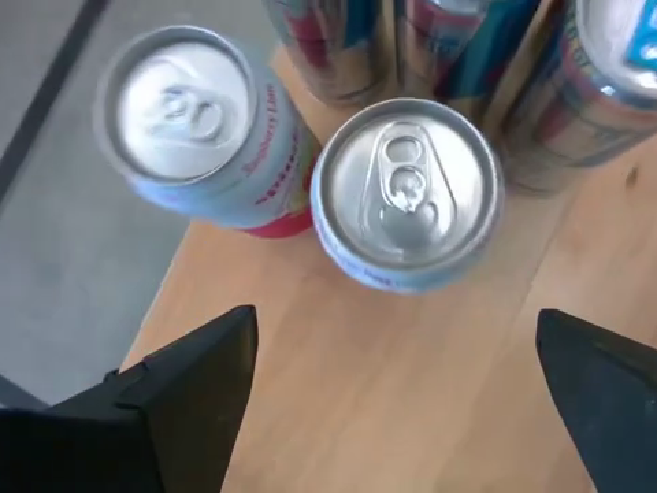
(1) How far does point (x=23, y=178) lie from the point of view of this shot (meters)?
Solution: Approx. 1.43 m.
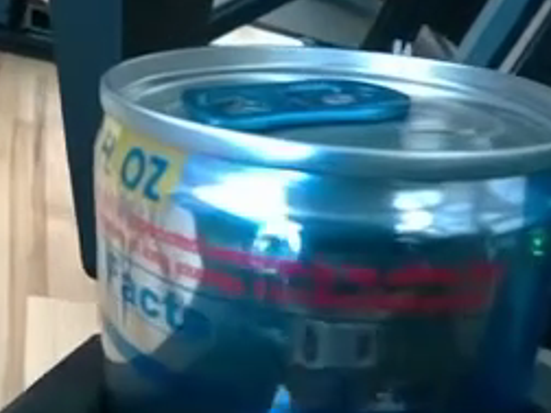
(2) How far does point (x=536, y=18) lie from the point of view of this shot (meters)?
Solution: Approx. 2.71 m.
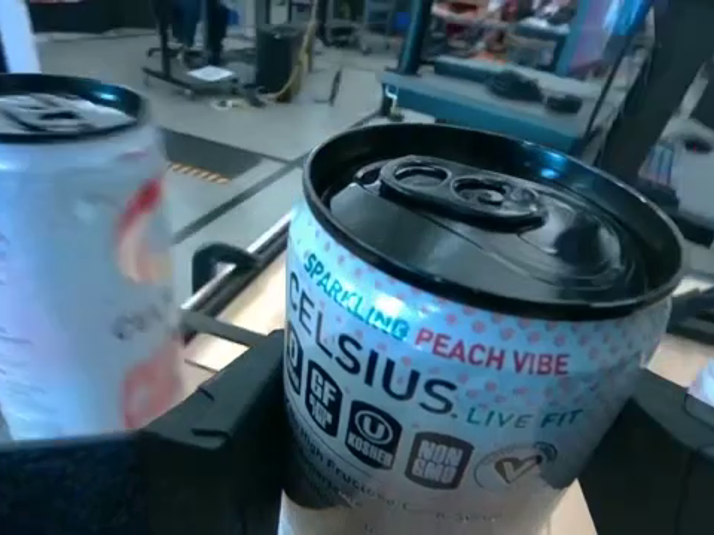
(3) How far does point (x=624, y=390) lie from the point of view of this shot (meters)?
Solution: Approx. 0.07 m.
